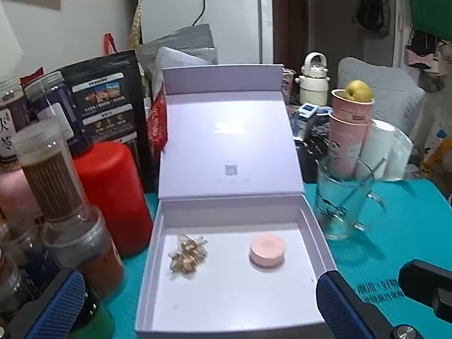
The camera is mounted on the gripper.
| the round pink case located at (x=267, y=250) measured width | 5.1 cm. |
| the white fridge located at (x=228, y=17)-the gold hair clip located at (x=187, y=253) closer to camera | The gold hair clip. |
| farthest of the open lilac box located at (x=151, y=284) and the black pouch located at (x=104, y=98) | The black pouch. |
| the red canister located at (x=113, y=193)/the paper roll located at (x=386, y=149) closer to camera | The red canister. |
